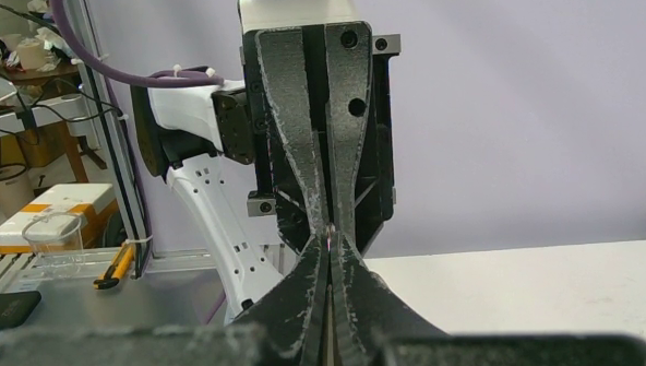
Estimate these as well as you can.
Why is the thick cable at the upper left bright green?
It's actually purple, not green.
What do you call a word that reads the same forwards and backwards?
It's called a palindrome, and "level" is one example.
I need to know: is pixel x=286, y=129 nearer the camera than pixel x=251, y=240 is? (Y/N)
Y.
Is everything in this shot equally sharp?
No, the dark shape along the very bottom edge is blurry, while the gripper in the middle is clearer.
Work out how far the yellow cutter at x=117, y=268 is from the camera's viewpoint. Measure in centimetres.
81.8 cm.
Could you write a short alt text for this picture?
A robotic arm with a dark gripper stands in front of a pale wall beside a cluttered work area.
